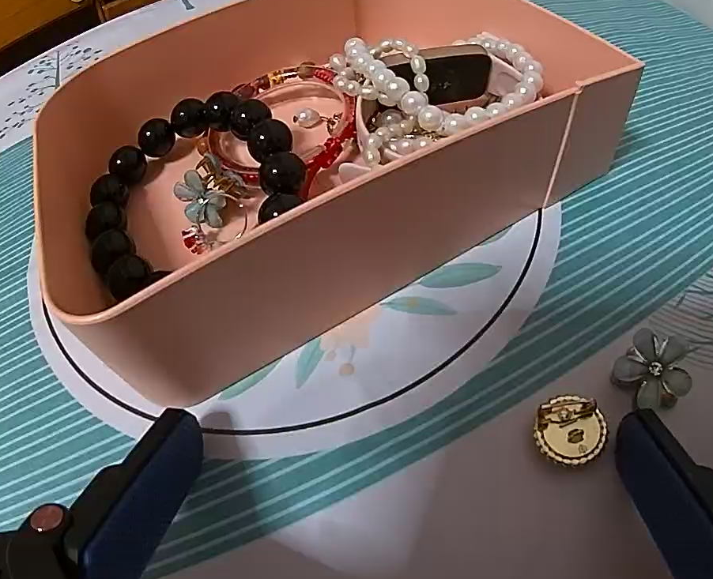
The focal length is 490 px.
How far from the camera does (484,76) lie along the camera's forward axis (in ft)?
0.524

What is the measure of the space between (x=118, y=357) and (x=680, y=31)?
35.9cm

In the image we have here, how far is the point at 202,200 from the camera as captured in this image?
15.1cm

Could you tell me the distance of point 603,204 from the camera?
0.152 metres

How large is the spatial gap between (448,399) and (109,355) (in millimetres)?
82

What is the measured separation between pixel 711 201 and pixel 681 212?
20 mm

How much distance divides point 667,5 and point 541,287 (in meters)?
0.312

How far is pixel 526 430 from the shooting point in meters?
0.112

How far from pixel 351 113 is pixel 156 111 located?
0.085m

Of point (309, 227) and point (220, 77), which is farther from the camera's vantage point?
point (220, 77)

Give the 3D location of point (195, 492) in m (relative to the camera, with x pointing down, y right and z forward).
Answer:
(0.050, -0.041, 0.109)

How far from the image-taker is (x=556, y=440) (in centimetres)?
10.5

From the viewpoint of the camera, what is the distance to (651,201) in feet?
0.498

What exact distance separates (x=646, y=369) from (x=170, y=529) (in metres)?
0.132

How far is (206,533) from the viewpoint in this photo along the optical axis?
0.338 feet

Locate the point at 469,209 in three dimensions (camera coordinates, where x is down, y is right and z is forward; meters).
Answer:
(-0.022, 0.031, 0.129)

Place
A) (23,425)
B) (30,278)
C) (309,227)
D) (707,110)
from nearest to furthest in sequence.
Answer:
(309,227) < (23,425) < (30,278) < (707,110)

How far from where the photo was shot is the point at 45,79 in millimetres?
256

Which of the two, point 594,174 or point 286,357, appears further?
point 594,174

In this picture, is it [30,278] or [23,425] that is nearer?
[23,425]

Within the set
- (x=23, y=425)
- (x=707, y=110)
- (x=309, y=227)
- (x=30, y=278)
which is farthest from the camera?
(x=707, y=110)

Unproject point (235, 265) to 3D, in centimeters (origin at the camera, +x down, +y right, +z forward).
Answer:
(-0.5, -2.4, 9.6)

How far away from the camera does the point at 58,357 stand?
134 millimetres
